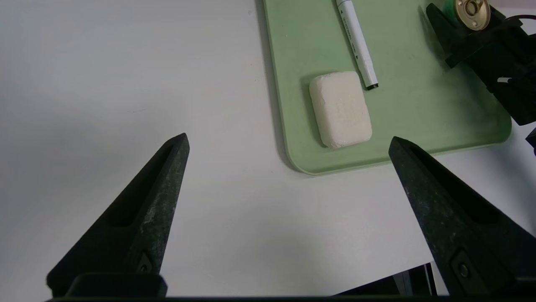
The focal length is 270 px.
1. I'm curious how wide the white soap bar is. Answer in a sentence.
To fit around the white soap bar, the fingers should spread 0.061 m.
2. how far away is the white soap bar @ [336, 90] from the green tray @ [432, 105]
Answer in a sentence.
A string stretched from the green tray @ [432, 105] to the white soap bar @ [336, 90] would measure 0.177 m.
